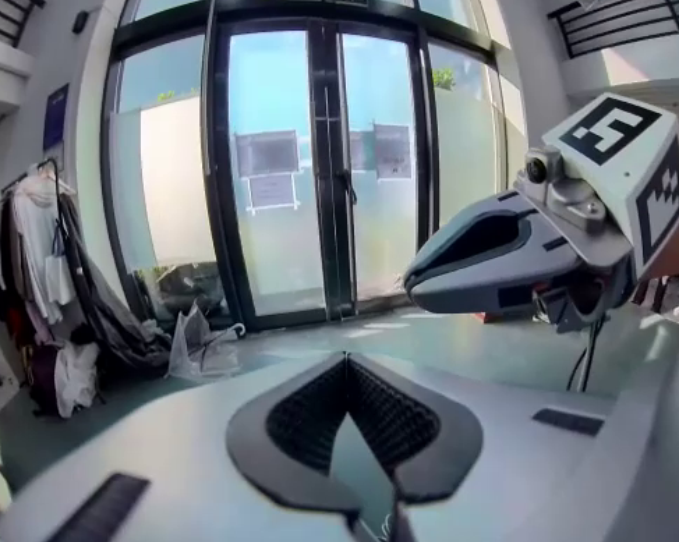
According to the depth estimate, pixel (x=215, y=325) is 1.63 metres from the camera.
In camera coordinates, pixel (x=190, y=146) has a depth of 1.20 metres.
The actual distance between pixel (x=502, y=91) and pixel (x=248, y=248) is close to 2.92 metres.
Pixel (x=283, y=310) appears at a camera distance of 1.75 metres.
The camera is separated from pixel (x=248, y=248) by 1.53 metres.
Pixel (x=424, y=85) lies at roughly 1.30 metres from the camera.
